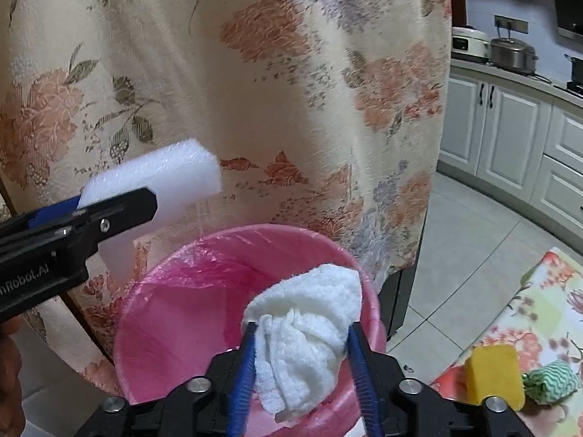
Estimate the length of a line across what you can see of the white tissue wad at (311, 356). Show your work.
Real size: about 5.4 cm
Edges: (296, 275), (320, 403)
Size in pixels = sqrt((320 - 296)^2 + (403 - 275)^2) = 130 px
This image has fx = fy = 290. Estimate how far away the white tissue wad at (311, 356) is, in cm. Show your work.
Depth = focal length * real size / size in pixels = 290 * 5.4 / 130 = 12.0 cm
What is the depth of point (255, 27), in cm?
19.8
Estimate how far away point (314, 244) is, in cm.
29.5
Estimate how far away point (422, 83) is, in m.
0.365
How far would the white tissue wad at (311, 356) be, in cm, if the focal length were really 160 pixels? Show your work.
Depth = focal length * real size / size in pixels = 160 * 5.4 / 130 = 6.6 cm
